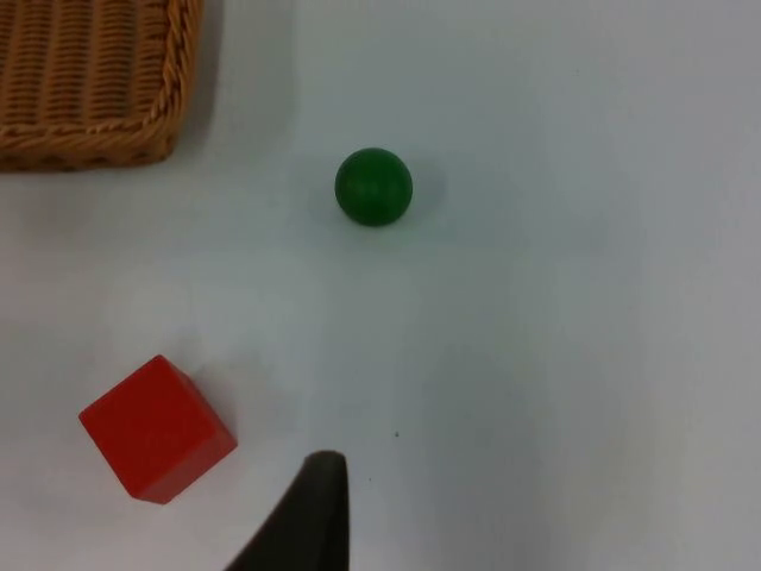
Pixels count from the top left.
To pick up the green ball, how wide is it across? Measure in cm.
4.4cm
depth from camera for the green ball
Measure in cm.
39.6cm
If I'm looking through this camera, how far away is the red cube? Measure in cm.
34.1cm
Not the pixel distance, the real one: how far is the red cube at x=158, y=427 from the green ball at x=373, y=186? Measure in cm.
16.8cm
